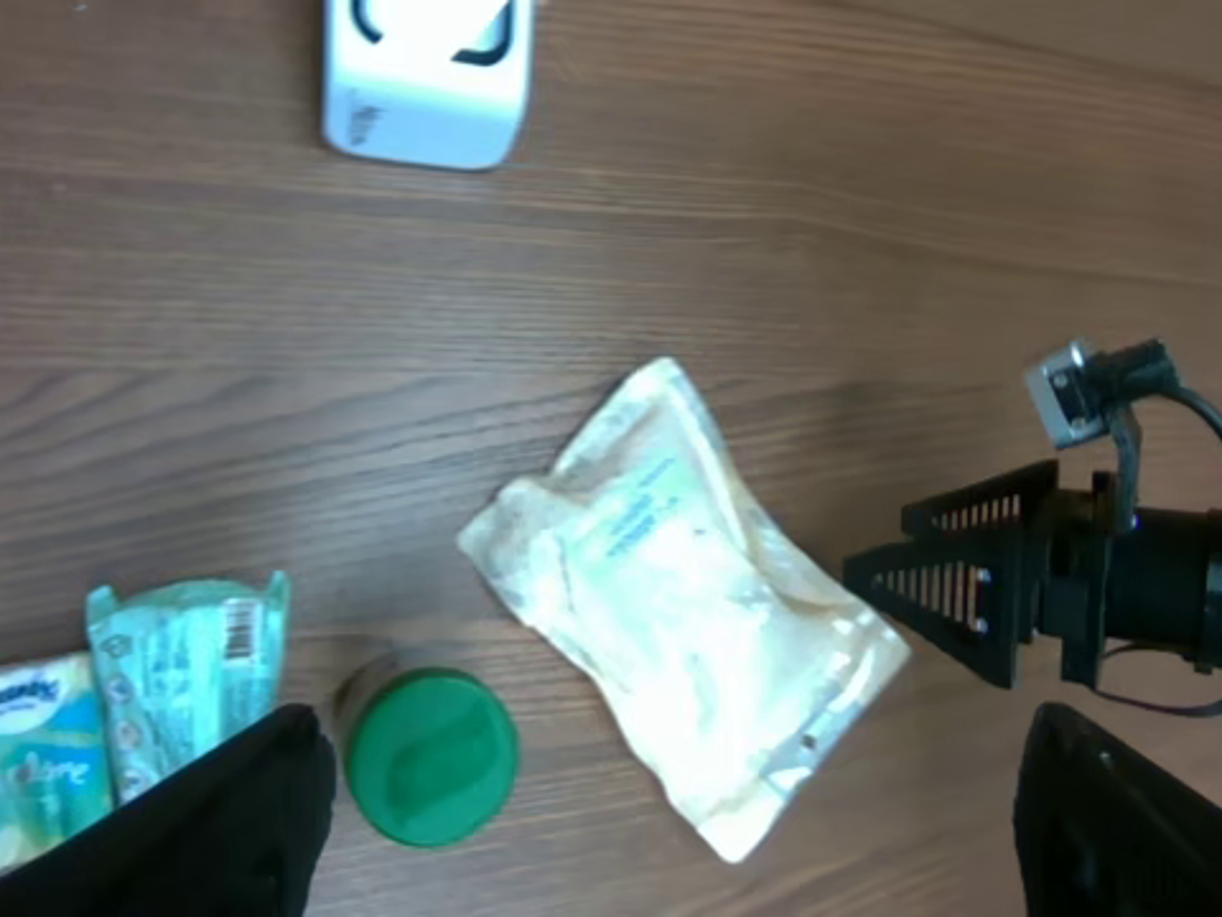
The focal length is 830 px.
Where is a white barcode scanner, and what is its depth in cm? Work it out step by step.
Pixel: (428, 59)
Opposite edges: (324, 85), (528, 85)
Apparent size = 528 - 324 = 204 px
Physical size ≈ 9.0 cm
Distance = focal length × physical size / apparent size = 830 × 9.0 / 204 = 36.6 cm
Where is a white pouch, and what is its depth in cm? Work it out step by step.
Pixel: (632, 556)
Opposite edges: (565, 452), (821, 759)
Apparent size = √((821 - 565)² + (759 - 452)²) = 400 px
Physical size ≈ 22.0 cm
Distance = focal length × physical size / apparent size = 830 × 22.0 / 400 = 45.6 cm
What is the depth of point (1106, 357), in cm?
32.6
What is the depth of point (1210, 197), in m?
0.678
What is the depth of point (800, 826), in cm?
47.2
